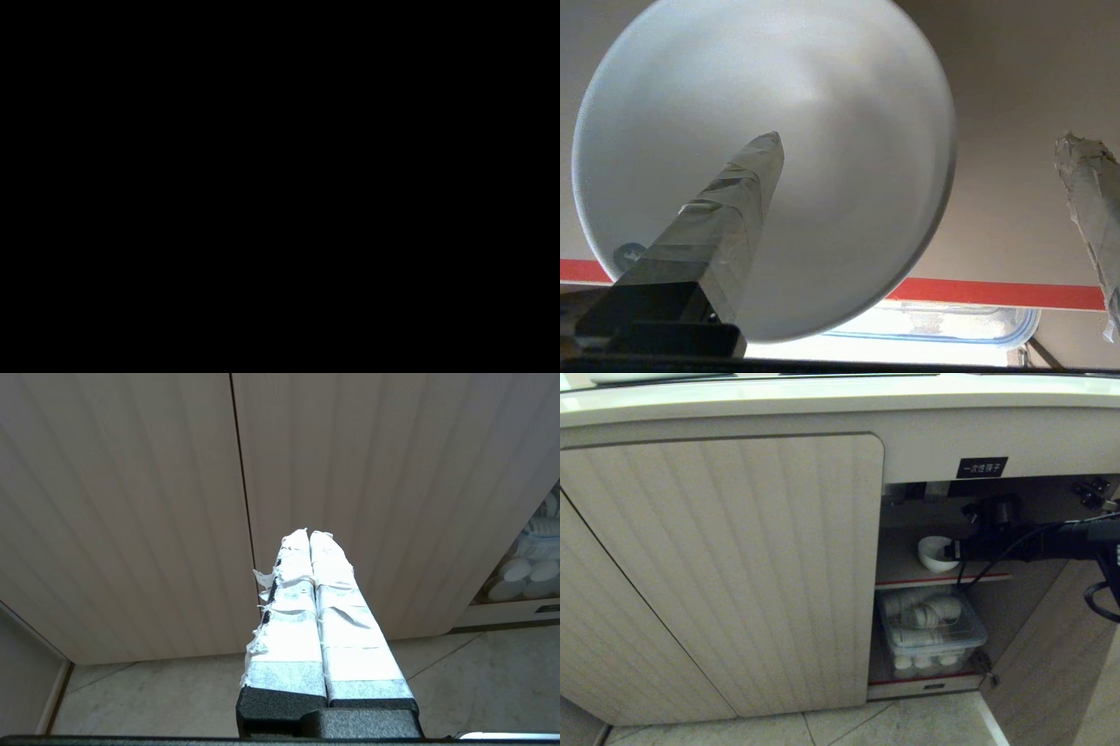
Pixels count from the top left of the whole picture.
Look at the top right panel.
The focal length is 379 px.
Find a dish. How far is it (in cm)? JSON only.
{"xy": [821, 97], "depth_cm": 16.3}
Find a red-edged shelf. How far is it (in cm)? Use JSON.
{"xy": [1013, 293], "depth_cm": 16.1}
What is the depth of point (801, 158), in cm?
15.9
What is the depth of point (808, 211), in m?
0.152
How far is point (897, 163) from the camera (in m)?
0.143
